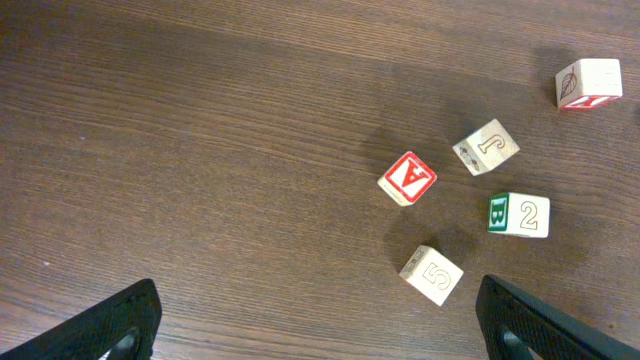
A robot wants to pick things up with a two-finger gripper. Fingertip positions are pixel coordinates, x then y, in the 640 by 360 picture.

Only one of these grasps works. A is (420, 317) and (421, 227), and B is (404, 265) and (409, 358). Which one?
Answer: A

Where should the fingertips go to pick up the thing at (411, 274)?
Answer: [[398, 250], [452, 293]]

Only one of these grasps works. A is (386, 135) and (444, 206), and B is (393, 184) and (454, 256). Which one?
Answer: A

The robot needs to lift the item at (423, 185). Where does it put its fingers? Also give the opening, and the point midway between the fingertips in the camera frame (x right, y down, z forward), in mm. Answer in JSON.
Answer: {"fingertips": [[379, 159], [426, 204]], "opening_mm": 52, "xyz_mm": [67, 0, 266]}

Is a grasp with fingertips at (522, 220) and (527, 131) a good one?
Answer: No

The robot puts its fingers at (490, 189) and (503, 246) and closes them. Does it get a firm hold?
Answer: Yes

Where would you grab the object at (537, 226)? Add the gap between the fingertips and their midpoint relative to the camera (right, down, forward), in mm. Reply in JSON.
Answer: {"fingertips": [[504, 262], [518, 171]], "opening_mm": 76, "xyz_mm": [154, 29, 262]}

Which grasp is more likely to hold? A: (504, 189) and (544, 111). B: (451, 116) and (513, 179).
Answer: B

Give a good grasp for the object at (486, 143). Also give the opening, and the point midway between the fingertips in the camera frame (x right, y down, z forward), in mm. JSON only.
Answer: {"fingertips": [[444, 144], [508, 162]], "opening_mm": 55, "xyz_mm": [130, -23, 269]}

